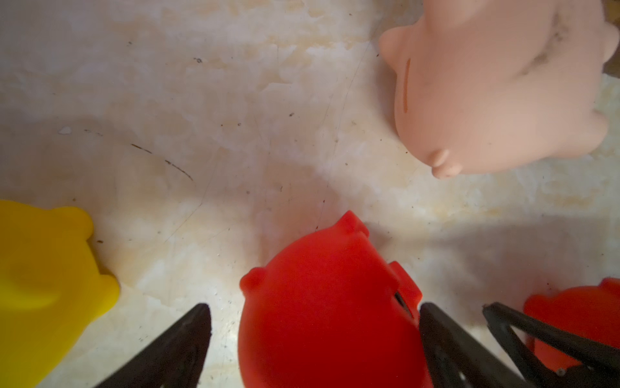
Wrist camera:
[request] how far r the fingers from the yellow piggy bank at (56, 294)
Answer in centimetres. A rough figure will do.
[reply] 12 centimeters.
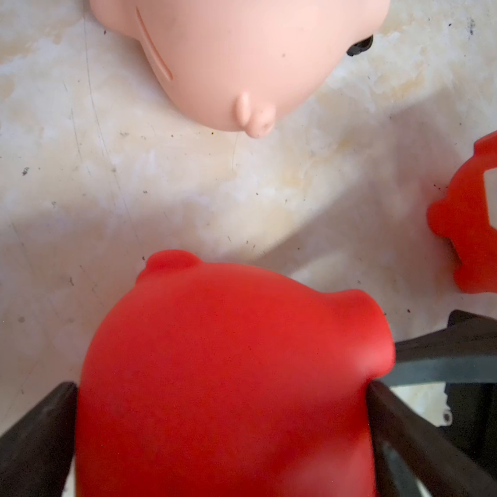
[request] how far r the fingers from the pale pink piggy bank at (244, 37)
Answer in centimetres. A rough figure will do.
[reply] 12 centimeters.
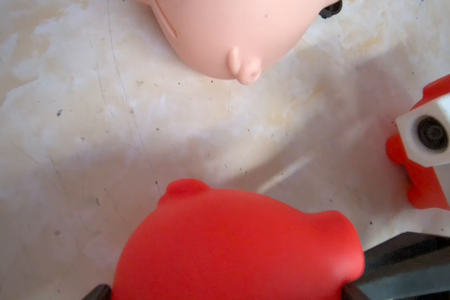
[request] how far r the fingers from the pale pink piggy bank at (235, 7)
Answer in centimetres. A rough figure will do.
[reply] 12 centimeters.
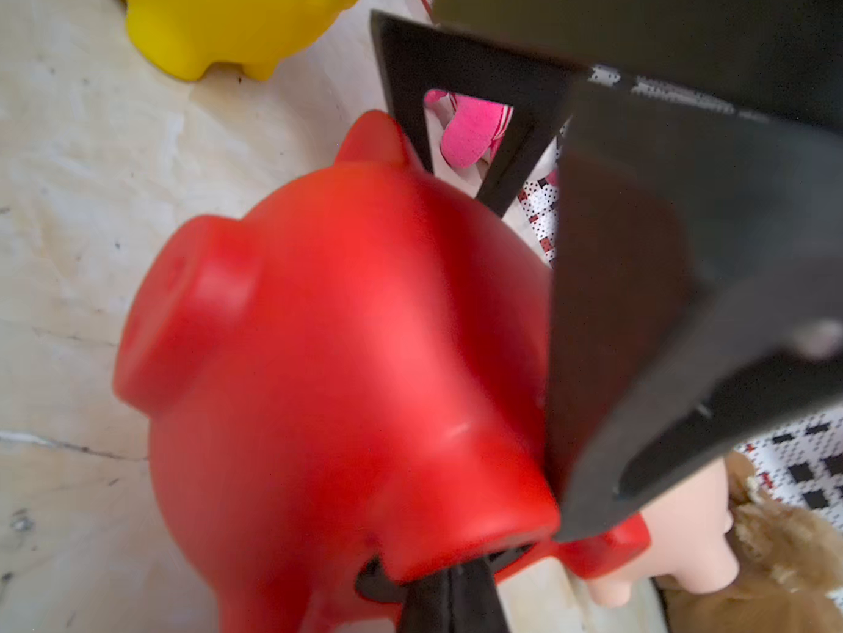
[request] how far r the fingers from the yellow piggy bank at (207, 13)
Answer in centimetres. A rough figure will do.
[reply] 19 centimeters.
